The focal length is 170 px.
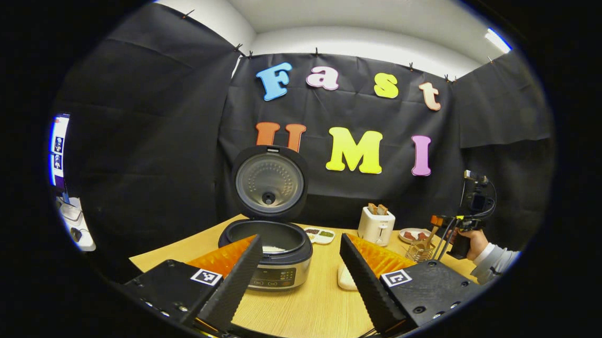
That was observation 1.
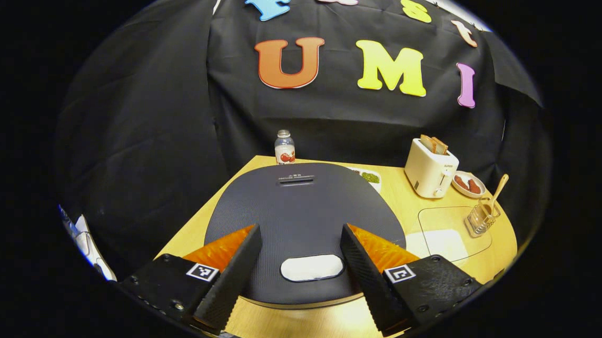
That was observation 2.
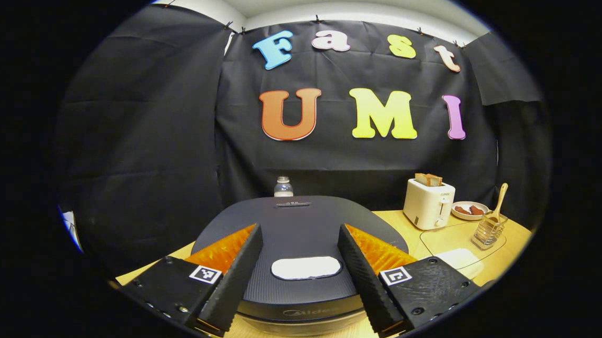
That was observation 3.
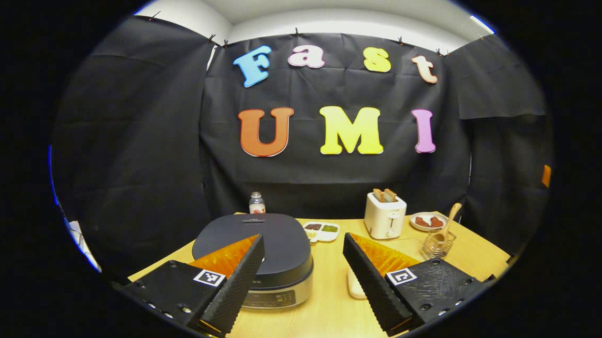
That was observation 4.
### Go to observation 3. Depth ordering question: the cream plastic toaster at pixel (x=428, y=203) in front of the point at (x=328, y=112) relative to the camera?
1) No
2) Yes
2

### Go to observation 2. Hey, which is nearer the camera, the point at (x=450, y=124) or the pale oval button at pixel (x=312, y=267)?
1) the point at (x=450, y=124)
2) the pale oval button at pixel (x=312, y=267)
2

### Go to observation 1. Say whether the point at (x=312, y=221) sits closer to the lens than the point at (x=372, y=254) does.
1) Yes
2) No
2

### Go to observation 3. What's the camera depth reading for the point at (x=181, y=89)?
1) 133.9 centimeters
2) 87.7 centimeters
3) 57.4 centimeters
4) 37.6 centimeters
3

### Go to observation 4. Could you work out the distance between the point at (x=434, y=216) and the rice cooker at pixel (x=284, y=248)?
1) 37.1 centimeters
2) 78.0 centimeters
2

